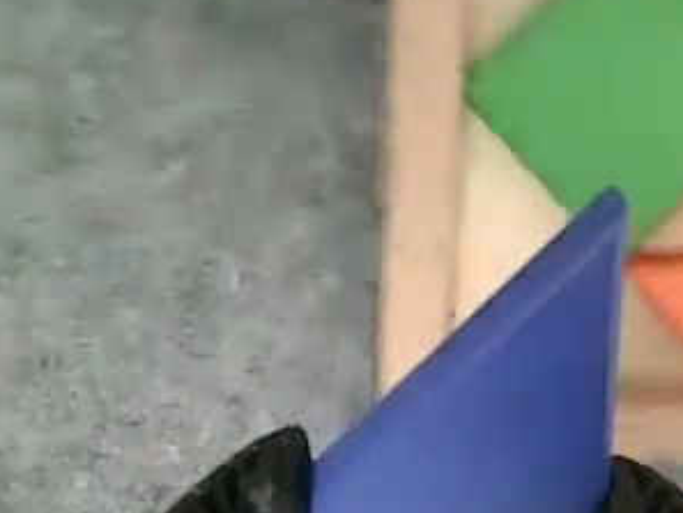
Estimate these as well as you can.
The depth at the spot at pixel (40, 129) is 16.0 cm.
The depth at the green square at (626, 77) is 15.4 cm.
From where the picture was taken, the tray at (424, 111) is about 15.3 cm away.
